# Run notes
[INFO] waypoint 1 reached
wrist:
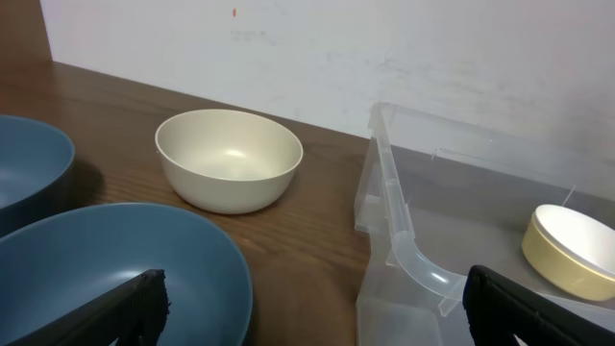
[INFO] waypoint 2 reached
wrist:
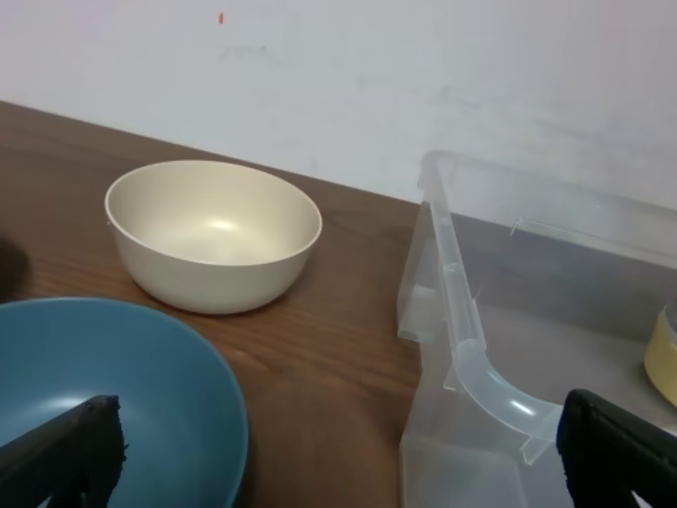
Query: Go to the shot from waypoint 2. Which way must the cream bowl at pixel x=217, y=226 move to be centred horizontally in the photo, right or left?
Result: right
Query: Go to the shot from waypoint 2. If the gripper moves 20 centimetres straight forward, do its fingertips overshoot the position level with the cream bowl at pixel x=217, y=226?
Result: nope
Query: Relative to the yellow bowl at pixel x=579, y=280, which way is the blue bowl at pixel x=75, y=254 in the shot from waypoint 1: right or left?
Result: left
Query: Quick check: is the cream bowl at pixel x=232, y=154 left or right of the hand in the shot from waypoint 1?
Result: left
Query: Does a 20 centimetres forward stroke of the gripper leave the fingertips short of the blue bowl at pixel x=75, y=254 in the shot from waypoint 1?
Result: nope
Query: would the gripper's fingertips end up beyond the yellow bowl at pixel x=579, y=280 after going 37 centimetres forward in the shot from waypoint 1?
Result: yep
